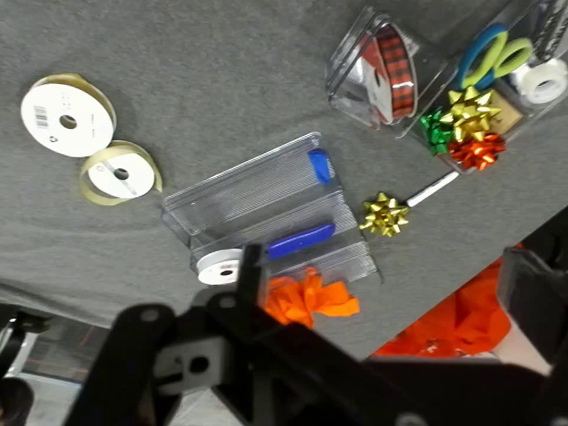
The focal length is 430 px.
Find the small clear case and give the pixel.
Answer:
(351, 105)

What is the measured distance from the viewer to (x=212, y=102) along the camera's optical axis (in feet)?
1.80

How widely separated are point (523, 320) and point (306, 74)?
443mm

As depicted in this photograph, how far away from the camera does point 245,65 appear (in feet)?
1.70

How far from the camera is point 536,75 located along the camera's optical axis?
493mm

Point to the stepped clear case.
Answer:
(280,225)

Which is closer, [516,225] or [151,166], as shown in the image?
[151,166]

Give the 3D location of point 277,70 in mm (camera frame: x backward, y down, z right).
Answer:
(-524, -172, -7)

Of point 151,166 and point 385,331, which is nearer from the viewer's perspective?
point 151,166

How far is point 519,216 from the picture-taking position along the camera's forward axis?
72.8 cm

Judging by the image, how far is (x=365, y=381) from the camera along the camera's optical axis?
3.08 inches

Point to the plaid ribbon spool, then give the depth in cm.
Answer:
[394, 76], 41.3 cm

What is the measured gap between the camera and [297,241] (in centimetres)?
64.7

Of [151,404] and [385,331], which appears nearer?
[151,404]

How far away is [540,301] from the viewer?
0.13 metres

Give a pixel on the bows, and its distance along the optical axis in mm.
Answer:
[467,124], 496 mm

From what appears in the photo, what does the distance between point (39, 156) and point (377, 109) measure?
439mm

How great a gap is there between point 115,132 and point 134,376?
1.744ft

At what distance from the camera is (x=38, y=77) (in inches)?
20.28

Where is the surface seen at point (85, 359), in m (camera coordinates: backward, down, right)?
(-2.296, 0.756, -1.020)

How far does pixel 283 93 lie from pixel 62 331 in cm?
203.5
